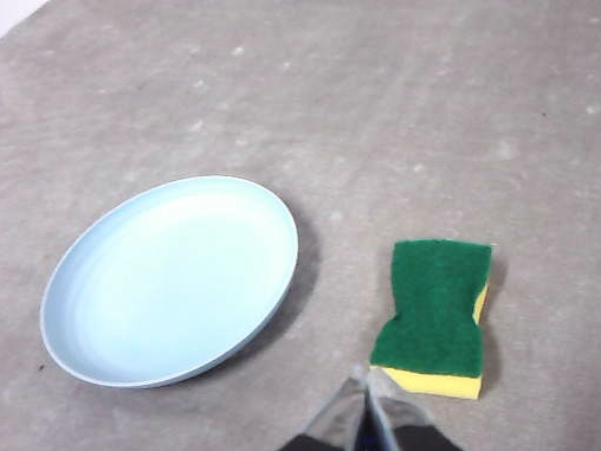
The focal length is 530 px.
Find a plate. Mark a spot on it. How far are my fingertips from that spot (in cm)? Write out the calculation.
Where the fingertips would meet: at (367, 385), depth ≈ 13.4 cm
Plate: at (181, 272), depth ≈ 42.6 cm
Forward = object depth − fingertip depth = 42.6 − 13.4 = 29.2 cm
Right of the fingertips ≈ -14.8 cm
Down from the fingertips ≈ -3.4 cm
Distance = √(forward² + right² + down²) = √(29.2² + (-14.8)² + (-3.4)²) = 32.9 cm
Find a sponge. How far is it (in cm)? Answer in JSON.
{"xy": [427, 348], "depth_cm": 31.6}
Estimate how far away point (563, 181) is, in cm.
41.9
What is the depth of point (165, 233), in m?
0.45
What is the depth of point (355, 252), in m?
0.41
